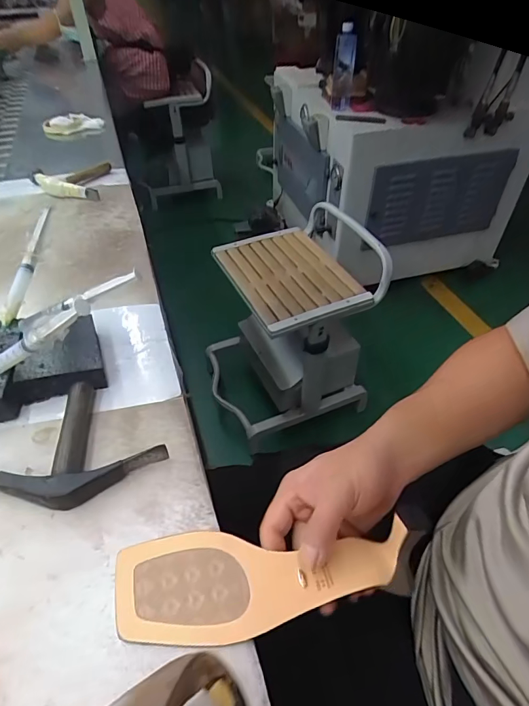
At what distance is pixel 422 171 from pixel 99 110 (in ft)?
4.84

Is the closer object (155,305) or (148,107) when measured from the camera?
(155,305)

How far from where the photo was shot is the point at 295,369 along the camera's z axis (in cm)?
112.9

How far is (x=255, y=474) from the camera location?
0.67 metres

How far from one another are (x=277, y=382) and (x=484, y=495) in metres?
0.82

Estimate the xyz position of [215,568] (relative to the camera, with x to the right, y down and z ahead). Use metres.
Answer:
(-0.039, 0.171, 0.337)

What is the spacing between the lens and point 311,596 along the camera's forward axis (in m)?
0.32

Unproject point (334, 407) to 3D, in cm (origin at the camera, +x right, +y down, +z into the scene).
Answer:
(20.7, 16.0, 125.9)

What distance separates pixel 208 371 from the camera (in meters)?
1.47

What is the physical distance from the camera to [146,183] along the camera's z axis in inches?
87.14

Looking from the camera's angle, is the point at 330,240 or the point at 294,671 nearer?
the point at 294,671

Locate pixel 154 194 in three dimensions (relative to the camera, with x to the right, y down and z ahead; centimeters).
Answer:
(-59.8, -86.2, 231.6)

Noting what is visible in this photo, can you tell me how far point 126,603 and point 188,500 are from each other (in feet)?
0.30

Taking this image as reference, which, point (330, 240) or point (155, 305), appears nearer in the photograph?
point (155, 305)

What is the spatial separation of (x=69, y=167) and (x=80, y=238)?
0.67m

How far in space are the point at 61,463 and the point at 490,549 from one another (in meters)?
0.37

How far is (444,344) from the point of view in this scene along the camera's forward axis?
1902 millimetres

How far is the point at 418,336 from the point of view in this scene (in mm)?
1866

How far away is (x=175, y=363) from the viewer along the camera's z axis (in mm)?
506

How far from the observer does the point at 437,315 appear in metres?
1.87

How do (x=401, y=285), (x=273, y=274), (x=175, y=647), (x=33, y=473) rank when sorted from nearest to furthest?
(x=175, y=647)
(x=33, y=473)
(x=273, y=274)
(x=401, y=285)

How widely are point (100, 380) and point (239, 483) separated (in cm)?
30.4

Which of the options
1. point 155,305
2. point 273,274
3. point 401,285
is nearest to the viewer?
point 155,305
